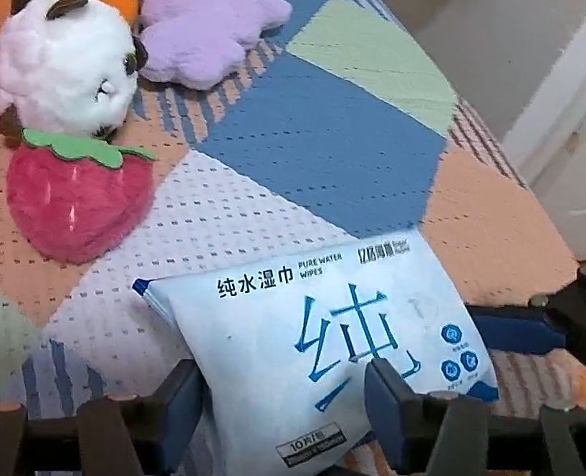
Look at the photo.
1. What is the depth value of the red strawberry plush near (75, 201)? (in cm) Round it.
It's roughly 19 cm from the lens.
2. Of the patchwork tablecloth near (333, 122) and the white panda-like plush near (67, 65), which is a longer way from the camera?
the patchwork tablecloth
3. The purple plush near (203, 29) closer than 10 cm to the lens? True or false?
False.
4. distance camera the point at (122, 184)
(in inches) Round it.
I'd estimate 8 in.
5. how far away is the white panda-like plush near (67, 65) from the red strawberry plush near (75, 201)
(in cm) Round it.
roughly 6 cm
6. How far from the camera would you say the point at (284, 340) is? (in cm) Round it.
Its depth is about 17 cm.
